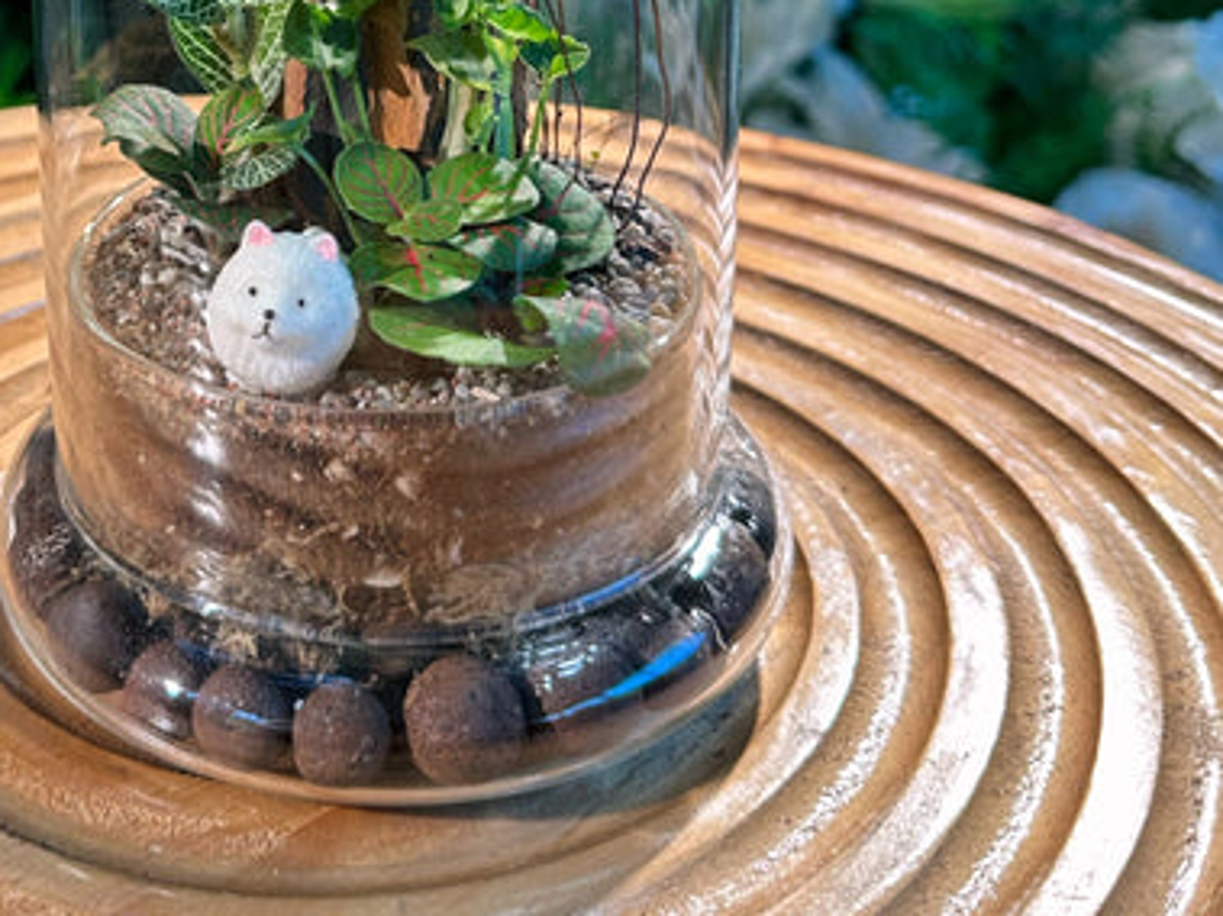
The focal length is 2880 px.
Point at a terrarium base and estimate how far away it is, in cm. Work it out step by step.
Location: (388, 678)
Endpoints: (27, 659), (750, 659)
Size in pixels = 750 - 27 = 723 px
Actual size ≈ 9.6 cm
Depth = focal length · actual size / size in pixels = 2880 · 9.6 / 723 = 38.2 cm
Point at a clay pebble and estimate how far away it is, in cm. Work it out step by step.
Location: (463, 720)
Endpoints: (446, 656), (482, 778)
Size in pixels = √((482 - 446)² + (778 - 656)²) = 127 px
Actual size ≈ 1.7 cm
Depth = focal length · actual size / size in pixels = 2880 · 1.7 / 127 = 38.6 cm
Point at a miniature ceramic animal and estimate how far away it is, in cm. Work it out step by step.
Location: (282, 311)
Endpoints: (272, 395), (295, 233)
Size in pixels = √((295 - 272)² + (395 - 233)²) = 164 px
Actual size ≈ 2.1 cm
Depth = focal length · actual size / size in pixels = 2880 · 2.1 / 164 = 36.9 cm
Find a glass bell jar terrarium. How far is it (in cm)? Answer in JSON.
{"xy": [385, 179], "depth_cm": 38.4}
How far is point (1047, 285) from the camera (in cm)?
50.3
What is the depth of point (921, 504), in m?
0.437
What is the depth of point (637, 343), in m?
0.391
